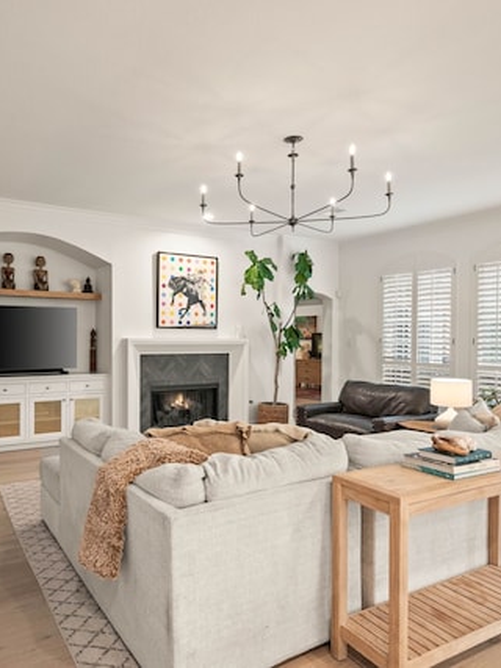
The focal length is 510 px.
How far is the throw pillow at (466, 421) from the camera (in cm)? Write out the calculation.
Edges: (449, 423), (485, 428)
Real size ≈ 23.9 cm
Size in pixels = √((485 − 449)² + (428 − 423)²) = 36 px
Depth = focal length × real size / size in pixels = 510 × 23.9 / 36 = 338.6 cm
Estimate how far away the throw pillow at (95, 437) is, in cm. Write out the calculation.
Edges: (72, 425), (106, 442)
Real size ≈ 20.6 cm
Size in pixels = √((106 − 72)² + (442 − 425)²) = 38 px
Depth = focal length × real size / size in pixels = 510 × 20.6 / 38 = 276.5 cm
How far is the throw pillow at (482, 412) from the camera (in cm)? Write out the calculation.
Edges: (474, 402), (497, 425)
Real size ≈ 21.8 cm
Size in pixels = √((497 − 474)² + (425 − 402)²) = 33 px
Depth = focal length × real size / size in pixels = 510 × 21.8 / 33 = 336.9 cm
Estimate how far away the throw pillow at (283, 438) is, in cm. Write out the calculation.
Edges: (247, 445), (310, 429)
Real size ≈ 31.1 cm
Size in pixels = √((310 − 247)² + (445 − 429)²) = 65 px
Depth = focal length × real size / size in pixels = 510 × 31.1 / 65 = 244.0 cm
